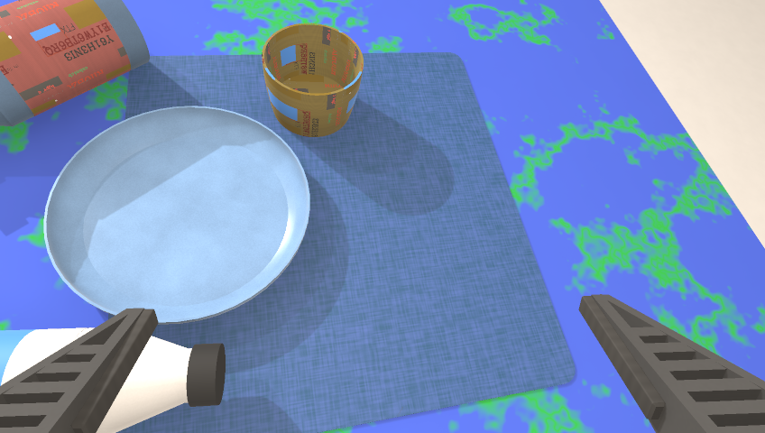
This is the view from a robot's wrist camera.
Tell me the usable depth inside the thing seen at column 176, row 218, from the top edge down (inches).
0.6 inches.
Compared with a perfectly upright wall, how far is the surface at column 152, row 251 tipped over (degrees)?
90 deg.
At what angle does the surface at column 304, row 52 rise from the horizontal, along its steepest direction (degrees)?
85 deg.
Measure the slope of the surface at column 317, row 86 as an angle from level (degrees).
0 deg.
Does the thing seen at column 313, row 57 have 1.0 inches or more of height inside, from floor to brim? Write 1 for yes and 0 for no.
1
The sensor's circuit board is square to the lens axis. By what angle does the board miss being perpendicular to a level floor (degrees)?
60 deg.
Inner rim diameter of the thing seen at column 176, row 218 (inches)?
5.9 inches.
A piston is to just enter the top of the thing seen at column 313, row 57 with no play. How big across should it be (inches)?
2.6 inches.
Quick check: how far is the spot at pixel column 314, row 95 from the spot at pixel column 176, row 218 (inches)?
4.7 inches.
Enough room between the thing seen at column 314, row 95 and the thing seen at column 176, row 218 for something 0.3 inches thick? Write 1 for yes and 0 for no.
1
